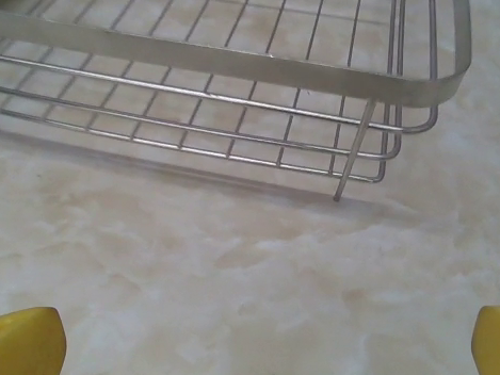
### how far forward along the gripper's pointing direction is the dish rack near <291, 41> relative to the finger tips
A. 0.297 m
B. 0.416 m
A

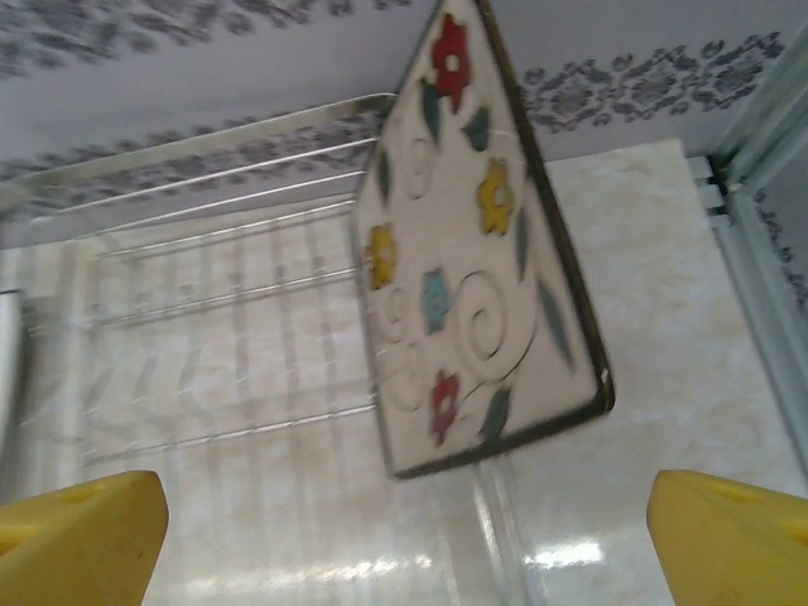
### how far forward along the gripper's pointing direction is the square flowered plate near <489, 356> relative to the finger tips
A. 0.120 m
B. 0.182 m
A

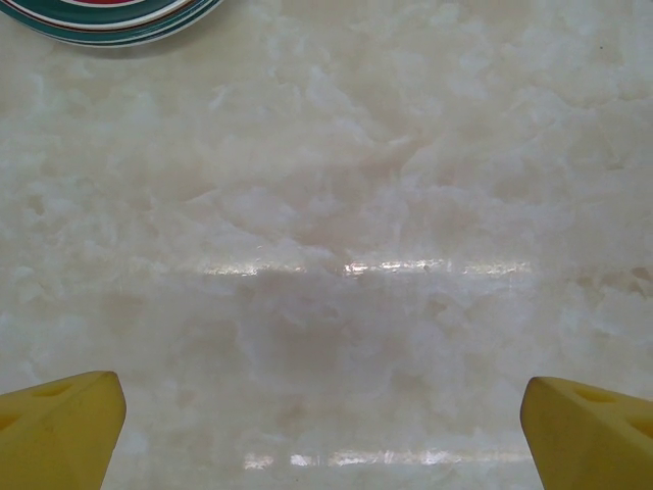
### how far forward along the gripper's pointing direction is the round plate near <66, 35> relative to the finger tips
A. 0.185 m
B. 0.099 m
A

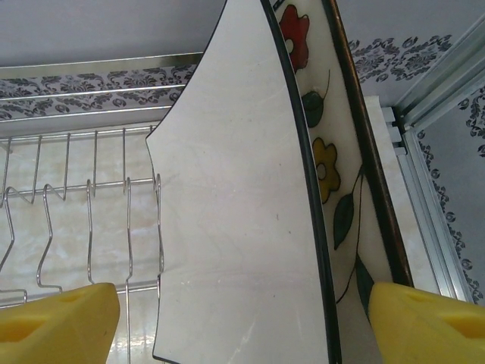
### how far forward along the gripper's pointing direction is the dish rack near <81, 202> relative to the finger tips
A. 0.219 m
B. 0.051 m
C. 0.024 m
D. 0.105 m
A

